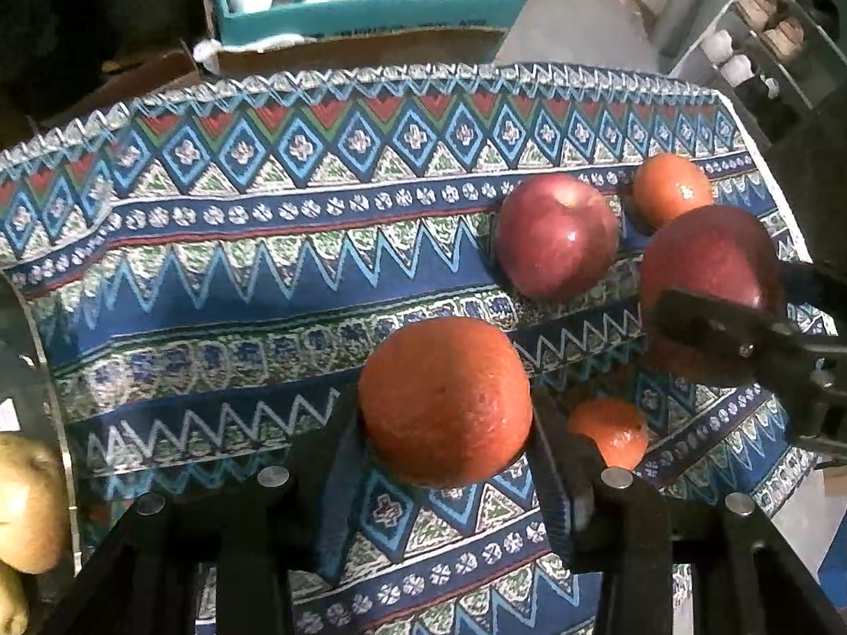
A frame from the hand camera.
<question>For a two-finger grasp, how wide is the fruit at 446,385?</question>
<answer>About 41 millimeters across.</answer>
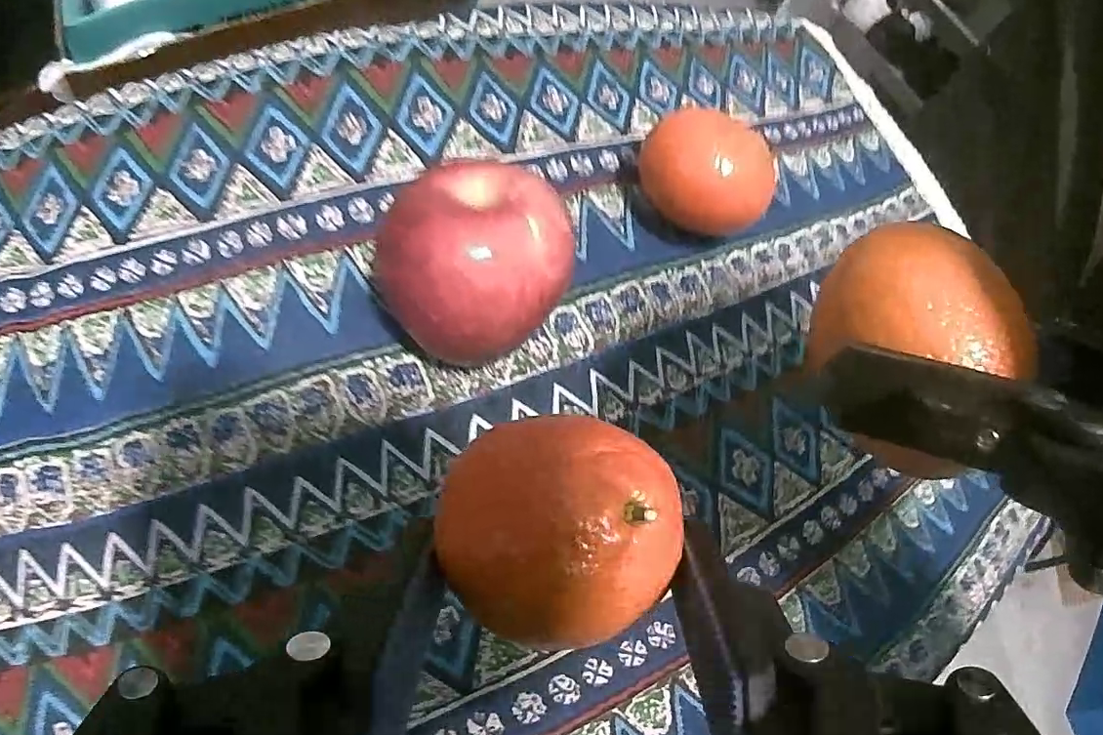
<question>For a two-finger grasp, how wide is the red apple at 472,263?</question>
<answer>About 70 millimeters across.</answer>
